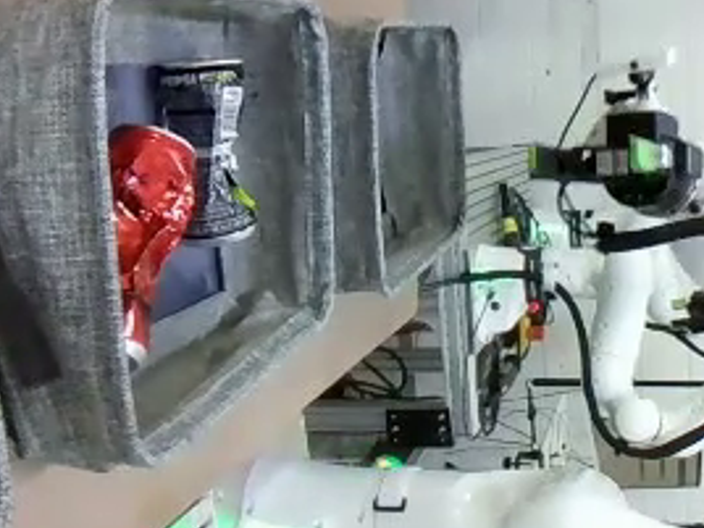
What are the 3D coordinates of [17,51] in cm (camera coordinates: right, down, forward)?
(-14.3, -9.0, 38.1)

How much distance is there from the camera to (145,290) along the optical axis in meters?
0.488

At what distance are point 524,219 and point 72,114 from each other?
6.007ft

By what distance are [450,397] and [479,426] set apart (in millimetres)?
126

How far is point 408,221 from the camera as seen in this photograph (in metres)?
0.991

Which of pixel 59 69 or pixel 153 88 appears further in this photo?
pixel 153 88

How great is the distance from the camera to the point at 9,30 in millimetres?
384

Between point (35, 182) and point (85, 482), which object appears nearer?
point (35, 182)

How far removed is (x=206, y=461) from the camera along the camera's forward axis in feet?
2.083

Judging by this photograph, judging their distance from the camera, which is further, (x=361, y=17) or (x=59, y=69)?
(x=361, y=17)

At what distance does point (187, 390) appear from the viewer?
0.520 m

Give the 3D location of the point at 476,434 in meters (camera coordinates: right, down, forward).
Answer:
(0.264, 0.365, 2.004)

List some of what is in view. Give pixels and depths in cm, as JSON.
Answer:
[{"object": "dark printed can", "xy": [214, 119], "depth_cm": 56.3}, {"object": "crushed red can", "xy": [151, 200], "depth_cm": 50.0}]

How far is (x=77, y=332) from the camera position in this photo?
39.7 centimetres

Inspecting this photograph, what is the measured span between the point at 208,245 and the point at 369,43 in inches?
8.77

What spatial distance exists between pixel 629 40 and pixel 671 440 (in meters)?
1.720

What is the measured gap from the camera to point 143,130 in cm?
50.5

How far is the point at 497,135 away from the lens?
3.315 m
